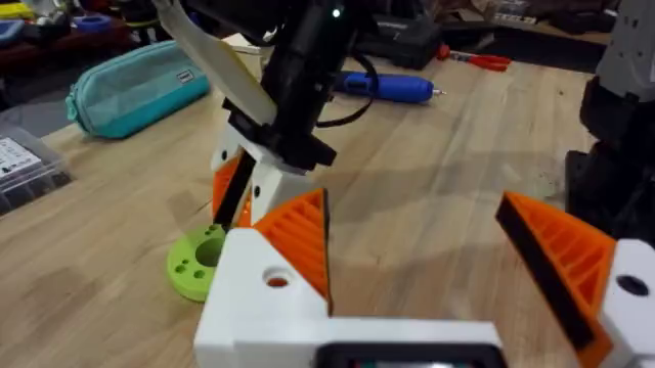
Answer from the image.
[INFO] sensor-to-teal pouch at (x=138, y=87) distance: 0.576 m
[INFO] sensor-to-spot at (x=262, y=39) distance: 0.273 m
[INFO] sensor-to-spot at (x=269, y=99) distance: 0.273 m
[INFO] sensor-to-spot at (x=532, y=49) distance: 1.053 m
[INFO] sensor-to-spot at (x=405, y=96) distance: 0.653 m
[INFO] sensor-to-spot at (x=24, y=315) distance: 0.322 m
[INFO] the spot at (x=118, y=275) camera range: 0.357 m
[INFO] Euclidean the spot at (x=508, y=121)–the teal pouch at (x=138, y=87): 0.599 m
